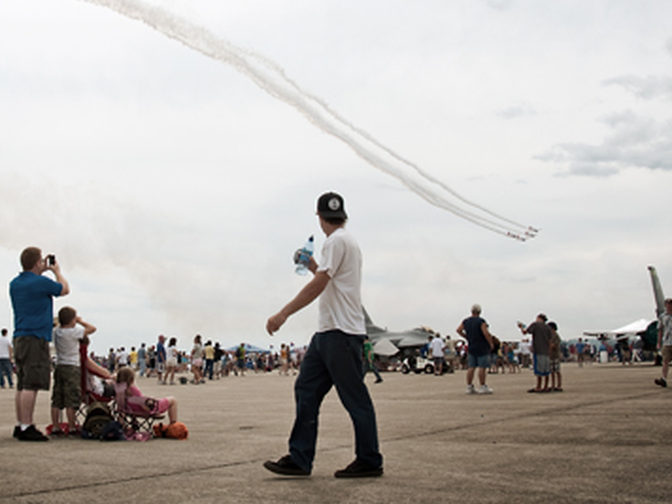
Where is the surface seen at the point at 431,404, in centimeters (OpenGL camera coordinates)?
(159, -262, -1331)

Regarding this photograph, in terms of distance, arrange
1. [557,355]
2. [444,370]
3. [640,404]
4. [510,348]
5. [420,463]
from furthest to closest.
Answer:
[510,348] → [444,370] → [557,355] → [640,404] → [420,463]

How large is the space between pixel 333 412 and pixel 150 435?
4579 mm

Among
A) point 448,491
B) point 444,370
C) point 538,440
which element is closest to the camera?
point 448,491

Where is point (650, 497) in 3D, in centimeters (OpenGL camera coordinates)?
(166, -131, -434)

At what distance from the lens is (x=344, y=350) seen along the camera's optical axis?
5180 mm

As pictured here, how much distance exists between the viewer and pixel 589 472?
5215mm

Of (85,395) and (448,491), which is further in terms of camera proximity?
(85,395)

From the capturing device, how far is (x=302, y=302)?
5078 millimetres

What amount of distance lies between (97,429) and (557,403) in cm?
787

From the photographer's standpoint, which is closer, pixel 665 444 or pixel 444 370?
pixel 665 444

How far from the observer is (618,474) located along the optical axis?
5.12 meters

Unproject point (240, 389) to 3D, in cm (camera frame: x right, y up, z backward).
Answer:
(-282, -402, -2189)

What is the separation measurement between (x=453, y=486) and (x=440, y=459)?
1281mm

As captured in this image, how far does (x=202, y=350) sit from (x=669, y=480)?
25230 millimetres

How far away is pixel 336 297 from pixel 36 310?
3627 mm

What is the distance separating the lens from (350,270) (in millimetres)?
5346

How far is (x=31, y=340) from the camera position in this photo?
7.31 meters

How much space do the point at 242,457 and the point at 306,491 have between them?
173cm

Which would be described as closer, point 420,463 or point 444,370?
point 420,463

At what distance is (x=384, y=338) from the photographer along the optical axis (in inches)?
1610

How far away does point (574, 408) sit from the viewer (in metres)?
11.3

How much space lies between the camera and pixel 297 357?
50120 mm
